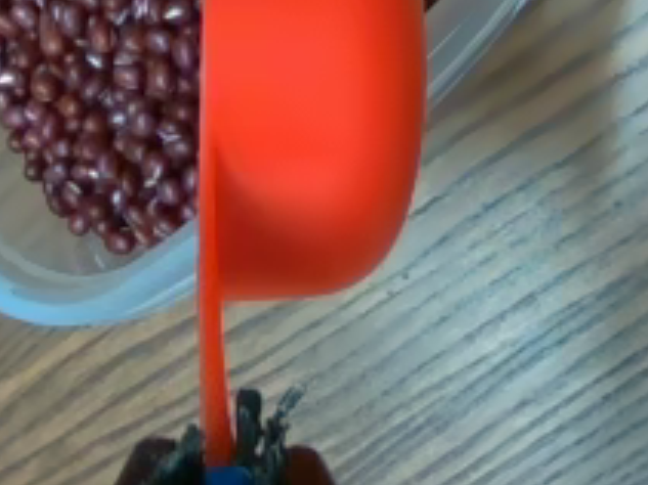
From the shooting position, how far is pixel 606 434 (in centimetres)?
24.5

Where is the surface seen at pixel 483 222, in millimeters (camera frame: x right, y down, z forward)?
(38, -5, 247)

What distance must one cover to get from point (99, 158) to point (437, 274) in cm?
8.8

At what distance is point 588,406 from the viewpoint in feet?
0.804

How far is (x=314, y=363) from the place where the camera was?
0.267 meters

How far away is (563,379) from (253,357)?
0.263 feet

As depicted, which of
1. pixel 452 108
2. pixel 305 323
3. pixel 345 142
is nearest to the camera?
pixel 345 142

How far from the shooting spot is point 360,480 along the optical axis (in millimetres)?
267

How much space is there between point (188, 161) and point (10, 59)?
0.187 feet

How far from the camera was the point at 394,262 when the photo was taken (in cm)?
25.6

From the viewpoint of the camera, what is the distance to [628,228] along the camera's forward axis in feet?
0.775

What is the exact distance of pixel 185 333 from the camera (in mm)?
278

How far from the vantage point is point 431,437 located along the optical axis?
259 mm

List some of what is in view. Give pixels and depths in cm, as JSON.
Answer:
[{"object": "beans", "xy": [102, 13], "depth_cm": 22.3}]

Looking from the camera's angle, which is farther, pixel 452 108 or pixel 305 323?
pixel 305 323

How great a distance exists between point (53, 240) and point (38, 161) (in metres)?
0.021

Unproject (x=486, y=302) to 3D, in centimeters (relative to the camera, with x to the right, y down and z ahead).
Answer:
(3.9, 1.4, 25.0)

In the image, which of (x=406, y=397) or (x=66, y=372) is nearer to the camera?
(x=406, y=397)
